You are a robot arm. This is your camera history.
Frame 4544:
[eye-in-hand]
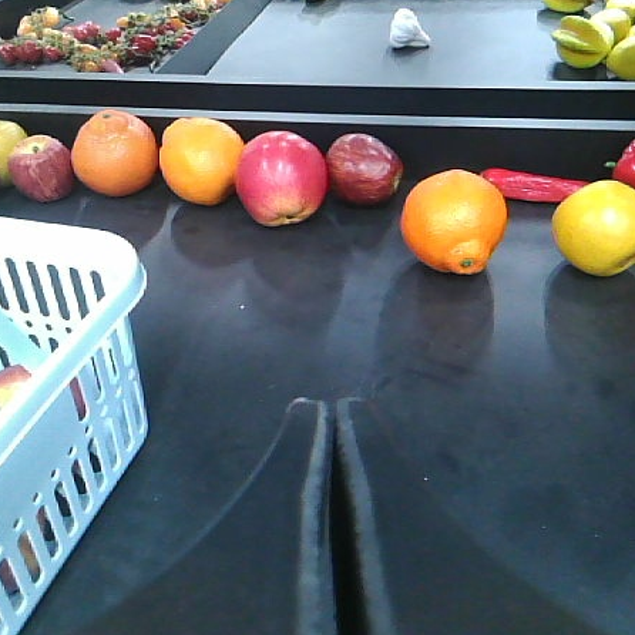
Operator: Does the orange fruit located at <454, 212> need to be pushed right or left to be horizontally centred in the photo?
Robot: left
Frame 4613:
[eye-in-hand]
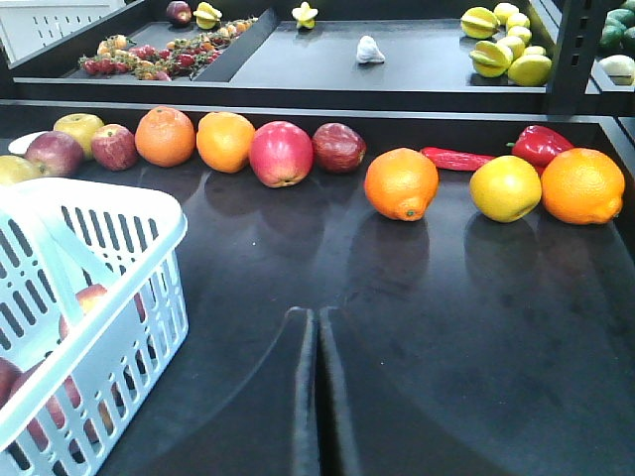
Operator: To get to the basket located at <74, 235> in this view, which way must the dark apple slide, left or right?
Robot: left
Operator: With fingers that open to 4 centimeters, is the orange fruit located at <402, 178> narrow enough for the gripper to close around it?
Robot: no
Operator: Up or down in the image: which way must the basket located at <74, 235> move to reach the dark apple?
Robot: up
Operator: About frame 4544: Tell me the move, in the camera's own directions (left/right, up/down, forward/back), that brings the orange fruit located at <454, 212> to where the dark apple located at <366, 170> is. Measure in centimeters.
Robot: left by 6.9 centimeters, then up by 5.3 centimeters, then forward by 11.1 centimeters
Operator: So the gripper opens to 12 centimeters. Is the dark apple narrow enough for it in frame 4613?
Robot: yes
